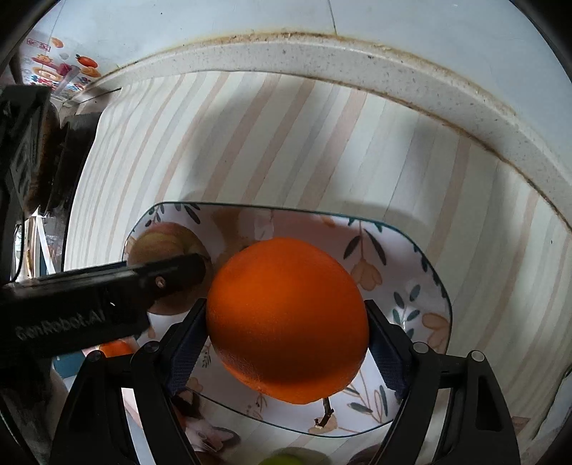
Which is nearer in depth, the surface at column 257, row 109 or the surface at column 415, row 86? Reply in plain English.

Pretty sure it's the surface at column 415, row 86.

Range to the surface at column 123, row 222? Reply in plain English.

Looks like 22.0 cm.

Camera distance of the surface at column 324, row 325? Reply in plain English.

I'd estimate 7.4 cm.

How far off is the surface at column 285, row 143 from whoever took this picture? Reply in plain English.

It's roughly 16.0 cm from the lens.

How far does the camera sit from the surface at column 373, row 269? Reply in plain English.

Its depth is about 12.9 cm.

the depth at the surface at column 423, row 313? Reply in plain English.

It's roughly 11.1 cm from the lens.

